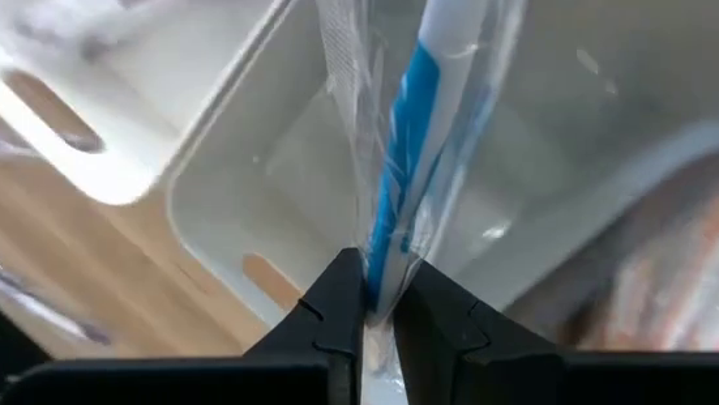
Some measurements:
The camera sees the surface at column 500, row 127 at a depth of 21 cm.
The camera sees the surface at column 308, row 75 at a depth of 20 cm.
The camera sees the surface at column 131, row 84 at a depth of 24 cm.
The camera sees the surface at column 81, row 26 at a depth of 20 cm.
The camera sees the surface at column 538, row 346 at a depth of 6 cm.
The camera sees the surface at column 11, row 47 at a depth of 20 cm.
